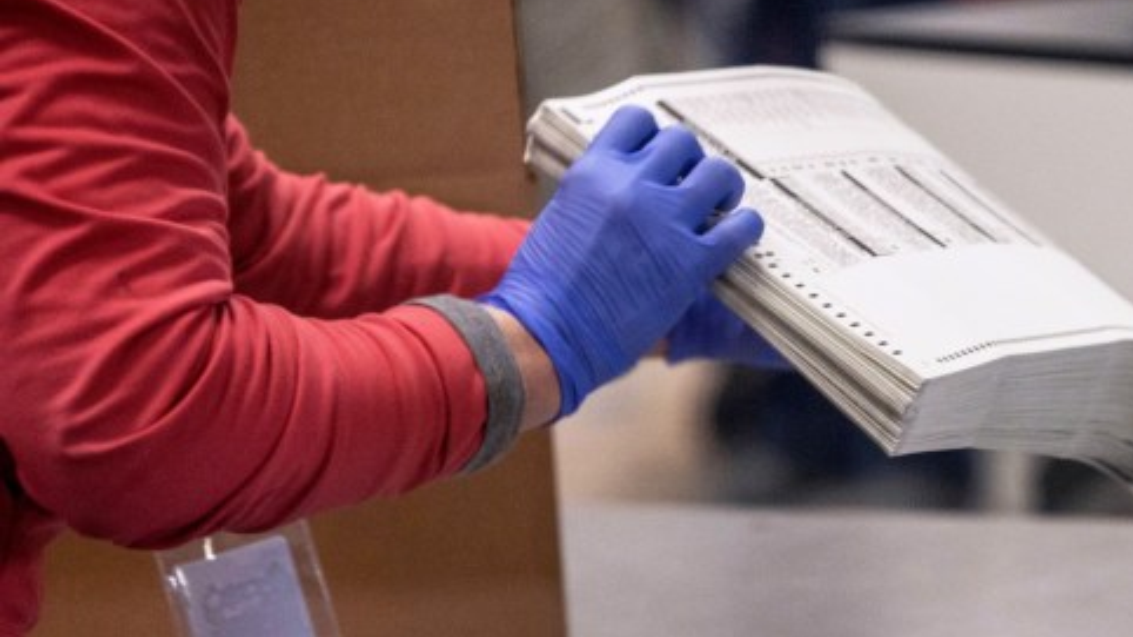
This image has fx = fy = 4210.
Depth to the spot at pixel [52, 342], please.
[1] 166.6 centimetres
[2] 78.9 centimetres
1
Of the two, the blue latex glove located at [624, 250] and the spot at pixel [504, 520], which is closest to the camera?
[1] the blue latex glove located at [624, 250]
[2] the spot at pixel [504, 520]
1
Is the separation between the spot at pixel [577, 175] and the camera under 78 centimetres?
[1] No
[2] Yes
1
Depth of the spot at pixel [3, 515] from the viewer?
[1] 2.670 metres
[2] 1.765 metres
2
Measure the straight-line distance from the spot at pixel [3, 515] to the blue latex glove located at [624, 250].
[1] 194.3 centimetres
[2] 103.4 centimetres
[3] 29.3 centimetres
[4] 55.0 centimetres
3
